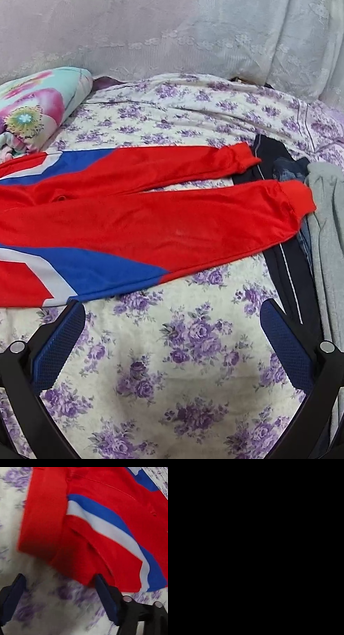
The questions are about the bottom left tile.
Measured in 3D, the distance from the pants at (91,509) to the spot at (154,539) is 0.167 meters.
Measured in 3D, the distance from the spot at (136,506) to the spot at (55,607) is 0.194 meters.
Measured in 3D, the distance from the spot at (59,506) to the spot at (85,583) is 0.087 meters.
